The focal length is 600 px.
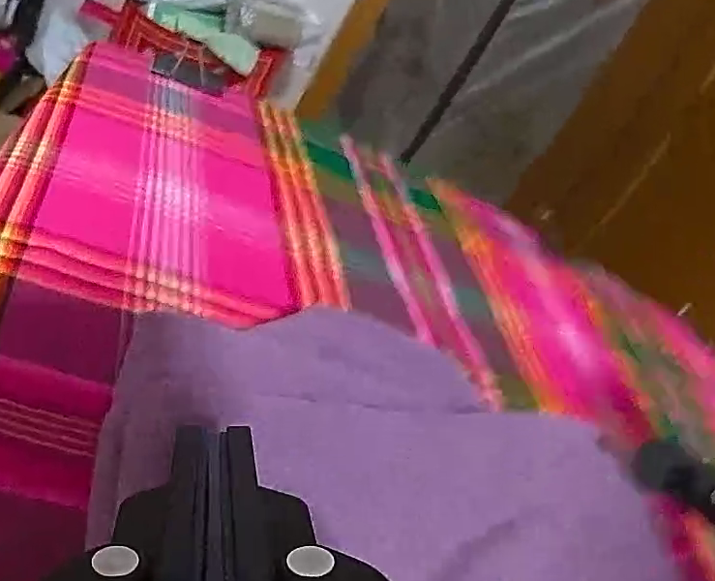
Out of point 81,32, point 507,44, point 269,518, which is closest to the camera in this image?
point 269,518

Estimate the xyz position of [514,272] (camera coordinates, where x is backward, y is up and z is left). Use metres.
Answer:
(-0.432, 0.013, -0.117)

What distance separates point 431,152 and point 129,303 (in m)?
1.623

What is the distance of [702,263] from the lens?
118.5 cm

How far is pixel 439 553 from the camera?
0.147 meters

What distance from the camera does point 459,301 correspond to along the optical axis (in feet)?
1.147

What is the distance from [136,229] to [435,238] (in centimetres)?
21.5

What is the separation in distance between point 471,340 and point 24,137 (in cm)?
25.2

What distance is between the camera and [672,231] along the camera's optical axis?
1294 mm

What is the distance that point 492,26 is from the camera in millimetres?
1513

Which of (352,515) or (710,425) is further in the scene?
(710,425)

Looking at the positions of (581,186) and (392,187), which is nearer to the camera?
(392,187)

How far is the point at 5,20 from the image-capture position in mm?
908

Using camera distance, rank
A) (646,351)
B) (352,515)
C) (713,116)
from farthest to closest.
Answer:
(713,116) → (646,351) → (352,515)

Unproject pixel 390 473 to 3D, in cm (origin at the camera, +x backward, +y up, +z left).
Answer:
(-16.1, -5.0, -1.0)

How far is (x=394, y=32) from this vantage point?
147.0cm

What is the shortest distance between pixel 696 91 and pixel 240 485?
160.6 cm

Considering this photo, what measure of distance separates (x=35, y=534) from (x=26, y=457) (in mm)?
23

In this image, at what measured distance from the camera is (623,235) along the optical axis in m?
1.446

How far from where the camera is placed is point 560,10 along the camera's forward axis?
151.1cm

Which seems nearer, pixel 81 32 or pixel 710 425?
pixel 710 425

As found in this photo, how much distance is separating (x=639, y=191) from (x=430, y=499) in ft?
4.896

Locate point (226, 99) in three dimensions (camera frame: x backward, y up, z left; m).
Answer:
(-0.379, 0.128, 0.084)
